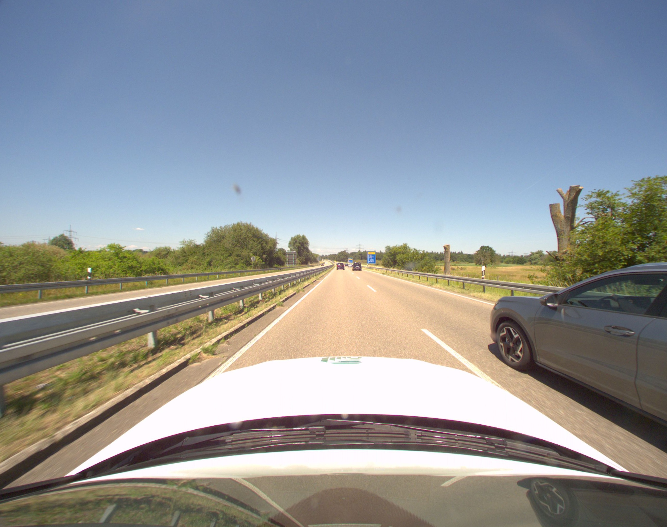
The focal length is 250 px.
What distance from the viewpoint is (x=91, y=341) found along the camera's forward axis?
3.06 metres

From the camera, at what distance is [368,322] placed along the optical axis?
252 inches

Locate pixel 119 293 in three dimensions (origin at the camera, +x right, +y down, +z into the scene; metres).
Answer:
(-12.32, 1.73, 14.05)

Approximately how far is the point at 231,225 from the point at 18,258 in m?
43.4

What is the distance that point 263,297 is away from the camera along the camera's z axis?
35.2 ft

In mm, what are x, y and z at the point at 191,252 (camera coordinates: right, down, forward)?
(-27510, -1693, 46630)

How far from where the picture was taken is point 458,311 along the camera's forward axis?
7.83 m

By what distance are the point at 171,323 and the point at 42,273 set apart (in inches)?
628

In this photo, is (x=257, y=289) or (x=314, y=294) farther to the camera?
(x=314, y=294)

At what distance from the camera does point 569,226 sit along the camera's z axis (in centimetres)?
1426

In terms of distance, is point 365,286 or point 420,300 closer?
point 420,300

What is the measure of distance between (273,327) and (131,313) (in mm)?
2746

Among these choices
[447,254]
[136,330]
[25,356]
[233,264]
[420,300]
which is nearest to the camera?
[25,356]

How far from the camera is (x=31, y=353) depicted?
2468 mm

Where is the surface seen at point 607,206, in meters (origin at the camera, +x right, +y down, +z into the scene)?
(13.16, -2.69, 12.20)

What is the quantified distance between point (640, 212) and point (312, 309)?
1462 centimetres

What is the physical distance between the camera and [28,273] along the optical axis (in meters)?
12.8

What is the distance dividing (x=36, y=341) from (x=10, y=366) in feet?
0.80

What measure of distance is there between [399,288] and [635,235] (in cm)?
1034

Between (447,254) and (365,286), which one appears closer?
(365,286)

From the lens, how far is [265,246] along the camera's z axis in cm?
5547

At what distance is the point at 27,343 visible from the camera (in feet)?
7.91

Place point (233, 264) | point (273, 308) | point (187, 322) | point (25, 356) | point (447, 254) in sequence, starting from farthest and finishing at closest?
point (233, 264)
point (447, 254)
point (273, 308)
point (187, 322)
point (25, 356)
